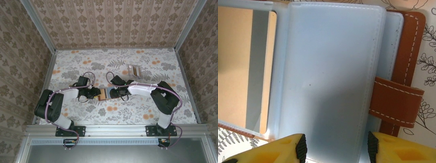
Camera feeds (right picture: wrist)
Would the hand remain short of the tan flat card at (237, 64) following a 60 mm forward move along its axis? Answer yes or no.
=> No
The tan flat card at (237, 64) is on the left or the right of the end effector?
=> I'm going with left.
